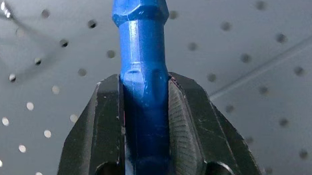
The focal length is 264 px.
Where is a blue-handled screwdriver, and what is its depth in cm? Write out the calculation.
Position in the image: (139, 58)
Edge pixels: (120, 80), (167, 78)
Size in pixels = sqrt((167 - 120)^2 + (80 - 78)^2) = 47 px
Physical size: about 1.7 cm
Depth = focal length * physical size / size in pixels = 264 * 1.7 / 47 = 9.5 cm
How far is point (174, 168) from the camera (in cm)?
8.0
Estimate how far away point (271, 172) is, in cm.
21.2
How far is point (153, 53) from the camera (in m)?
0.09
